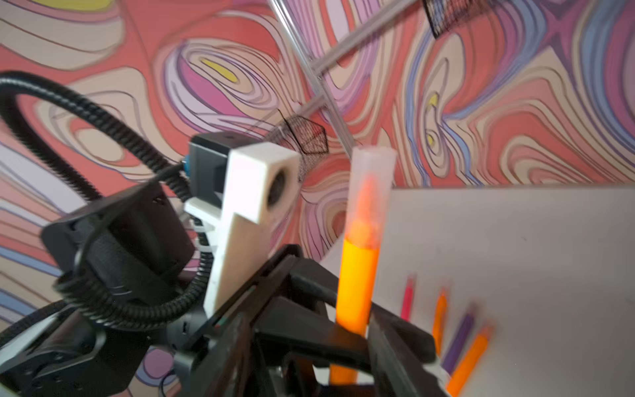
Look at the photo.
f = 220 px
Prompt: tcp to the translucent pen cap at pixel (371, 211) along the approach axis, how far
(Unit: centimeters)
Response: 1.3 centimeters or so.

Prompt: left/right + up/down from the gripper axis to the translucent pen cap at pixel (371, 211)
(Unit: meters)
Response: Shift 0.027 meters right and 0.044 meters up.

